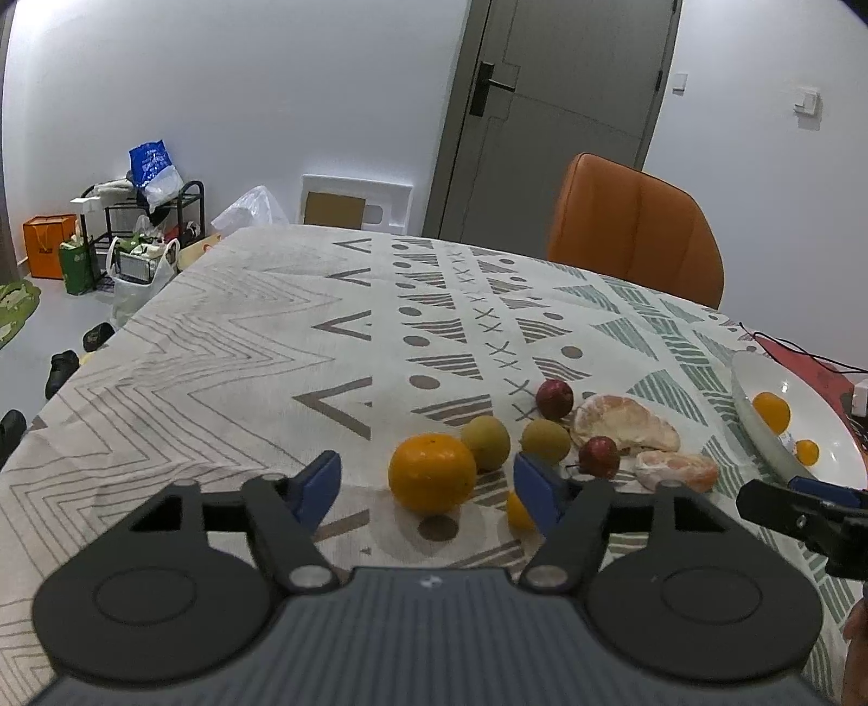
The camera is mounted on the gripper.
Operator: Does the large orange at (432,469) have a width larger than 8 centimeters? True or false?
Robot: false
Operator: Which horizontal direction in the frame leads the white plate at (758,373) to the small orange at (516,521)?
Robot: left
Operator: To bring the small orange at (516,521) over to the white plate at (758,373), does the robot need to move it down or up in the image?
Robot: up
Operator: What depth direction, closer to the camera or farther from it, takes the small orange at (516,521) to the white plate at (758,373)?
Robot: farther
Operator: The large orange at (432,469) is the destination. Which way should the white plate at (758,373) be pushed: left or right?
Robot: left
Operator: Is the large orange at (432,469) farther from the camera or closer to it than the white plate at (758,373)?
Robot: closer
